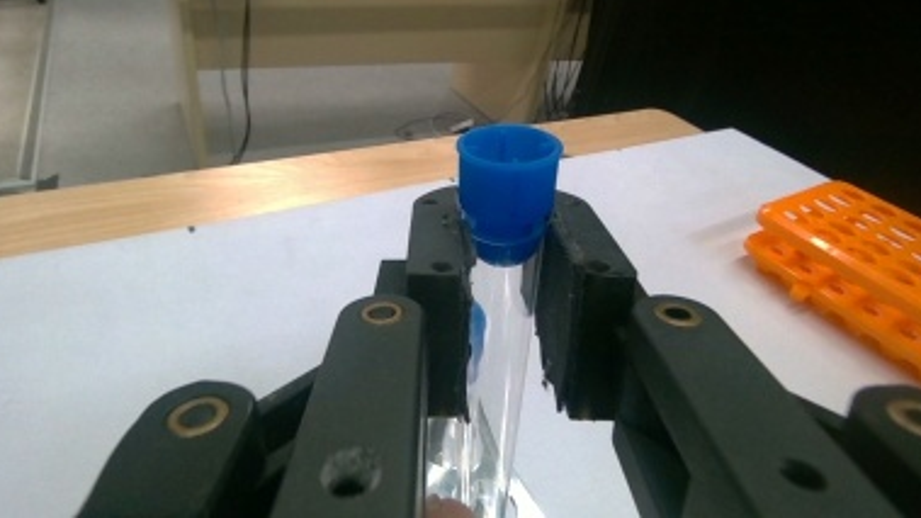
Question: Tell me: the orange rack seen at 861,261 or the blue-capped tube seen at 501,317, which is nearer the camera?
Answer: The blue-capped tube is nearer the lens.

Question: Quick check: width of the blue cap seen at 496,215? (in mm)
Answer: 17 millimetres

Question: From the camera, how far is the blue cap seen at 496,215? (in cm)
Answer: About 9.4 centimetres.

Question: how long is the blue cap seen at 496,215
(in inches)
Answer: Maybe 1.1 inches.

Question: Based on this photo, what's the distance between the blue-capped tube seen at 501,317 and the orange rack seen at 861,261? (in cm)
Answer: About 34.6 centimetres, straight-line.

